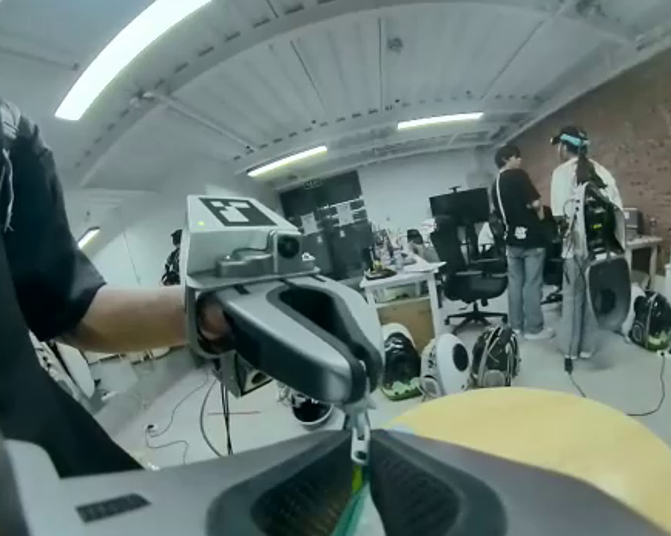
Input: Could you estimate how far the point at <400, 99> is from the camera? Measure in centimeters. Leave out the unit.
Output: 292.1
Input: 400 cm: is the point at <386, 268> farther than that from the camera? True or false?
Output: false
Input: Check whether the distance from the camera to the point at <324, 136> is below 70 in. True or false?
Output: false
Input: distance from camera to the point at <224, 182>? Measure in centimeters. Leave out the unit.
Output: 350.5
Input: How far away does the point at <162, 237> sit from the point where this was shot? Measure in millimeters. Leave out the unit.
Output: 3164
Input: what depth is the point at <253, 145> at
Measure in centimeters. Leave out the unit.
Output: 346.7
